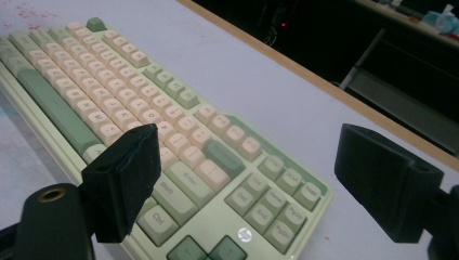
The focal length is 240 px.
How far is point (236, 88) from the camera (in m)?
0.35
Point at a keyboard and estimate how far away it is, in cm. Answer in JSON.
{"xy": [236, 205], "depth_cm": 17.9}
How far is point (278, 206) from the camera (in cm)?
18.2
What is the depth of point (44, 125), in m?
0.19
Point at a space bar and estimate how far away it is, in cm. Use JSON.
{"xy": [78, 134], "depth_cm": 18.7}
